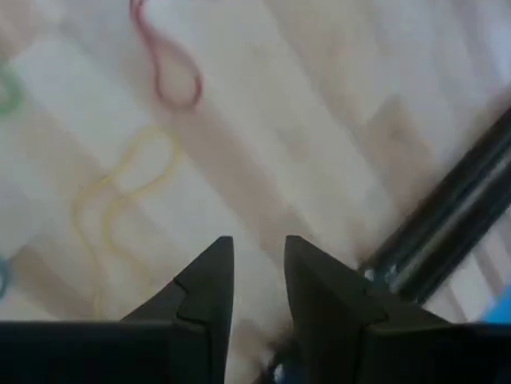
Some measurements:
1. Where does the black frame rail seen at 418,258 sit laterally compared with the fingertips? Use mm. Roughly is fine. Tell me briefly.
Something like 165 millimetres right.
2. For the tool to point directly at the black frame rail seen at 418,258, does it move up or down in the camera picture? Tell me briefly.
Should be down.
3. How far is the black frame rail seen at 418,258 from me, looking through this camera? Use mm. Roughly is fine. Answer in a sentence.
I'd estimate 325 millimetres.
